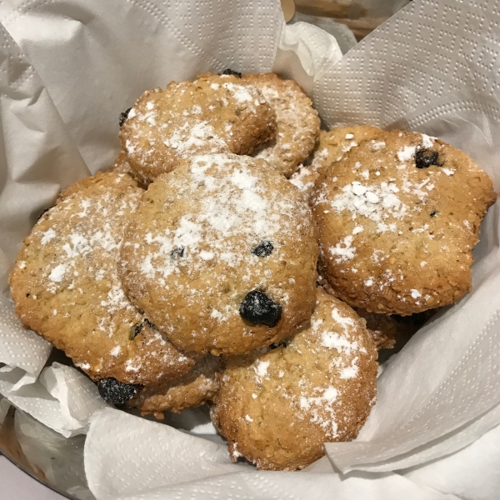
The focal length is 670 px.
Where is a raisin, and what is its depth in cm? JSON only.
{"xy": [260, 309], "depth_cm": 21.4}
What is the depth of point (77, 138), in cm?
27.5
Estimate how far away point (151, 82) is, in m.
0.282
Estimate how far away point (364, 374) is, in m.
0.240
